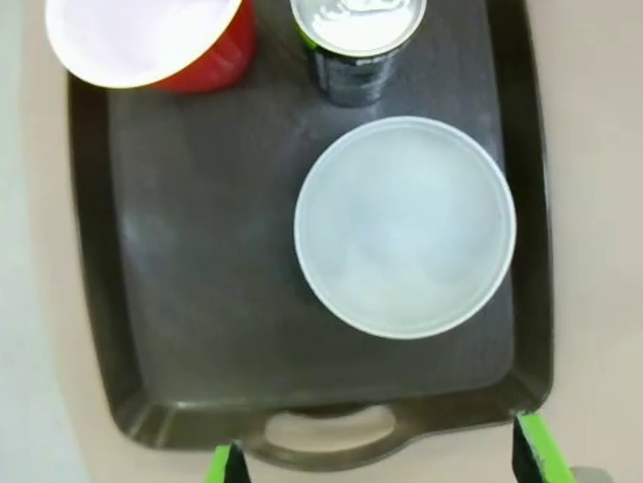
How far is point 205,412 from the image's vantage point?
30.4 centimetres

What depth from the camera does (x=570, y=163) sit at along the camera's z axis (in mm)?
308

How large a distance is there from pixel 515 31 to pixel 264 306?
23.7 cm

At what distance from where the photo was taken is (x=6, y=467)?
30.2 centimetres

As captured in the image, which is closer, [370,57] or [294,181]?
[370,57]

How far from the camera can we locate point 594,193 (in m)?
0.312

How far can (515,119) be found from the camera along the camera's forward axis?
28.8 cm

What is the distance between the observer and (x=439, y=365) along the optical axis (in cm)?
31.2

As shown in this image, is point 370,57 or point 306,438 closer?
point 370,57

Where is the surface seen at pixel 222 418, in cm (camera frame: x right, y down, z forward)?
(-6.6, 11.5, 30.4)

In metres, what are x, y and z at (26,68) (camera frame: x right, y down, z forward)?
(-0.198, -0.116, 0.275)

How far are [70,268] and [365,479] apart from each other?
0.246 meters

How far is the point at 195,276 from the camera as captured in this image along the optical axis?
0.968ft

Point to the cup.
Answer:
(151, 0)

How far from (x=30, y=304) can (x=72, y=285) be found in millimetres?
37

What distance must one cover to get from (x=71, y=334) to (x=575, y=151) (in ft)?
1.196

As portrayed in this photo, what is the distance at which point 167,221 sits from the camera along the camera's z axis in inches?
11.44
